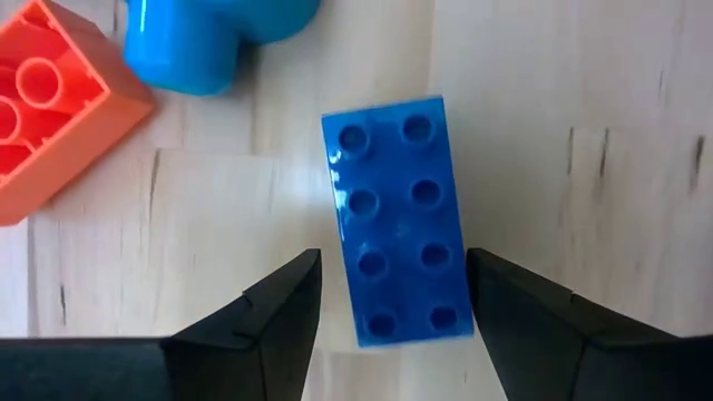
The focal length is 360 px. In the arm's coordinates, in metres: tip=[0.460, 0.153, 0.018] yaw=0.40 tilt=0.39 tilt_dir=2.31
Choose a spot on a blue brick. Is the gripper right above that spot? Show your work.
Blue brick: pixel (398, 217)
Where the gripper would land: (393, 266)
Offset right in the picture ≈ 0.002 m
Offset up in the picture ≈ 0.015 m
Picture right, in the arm's axes = (cos(yaw), sin(yaw)) = (cos(0.40), sin(0.40)) = (0.921, 0.389)
Picture up, in the arm's axes = (-sin(yaw), cos(yaw)) = (-0.389, 0.921)
Move = offset right * picture right + offset up * picture up = 0.002 * (0.921, 0.389) + 0.015 * (-0.389, 0.921) = (-0.004, 0.015) m
Goal = tip + move = (0.460, 0.153) + (-0.004, 0.015) = (0.456, 0.168) m
Length of the move = sqrt((-0.004)^2 + 0.015^2) = 0.016 m
Lined up (within 0.02 m)? 0.016 < 0.02, so yes
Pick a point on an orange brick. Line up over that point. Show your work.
Orange brick: pixel (50, 106)
Where the gripper would land: (393, 266)
Offset right in the picture ≈ -0.090 m
Offset up in the picture ≈ 0.046 m
Picture right, in the arm's axes = (cos(yaw), sin(yaw)) = (cos(0.40), sin(0.40)) = (0.921, 0.389)
Picture up, in the arm's axes = (-sin(yaw), cos(yaw)) = (-0.389, 0.921)
Move = offset right * picture right + offset up * picture up = -0.090 * (0.921, 0.389) + 0.046 * (-0.389, 0.921) = (-0.101, 0.007) m
Goal = tip + move = (0.460, 0.153) + (-0.101, 0.007) = (0.359, 0.160) m
Length of the move = sqrt((-0.101)^2 + 0.007^2) = 0.101 m
Lined up already (within 0.02 m)? 0.101 >= 0.02, so no
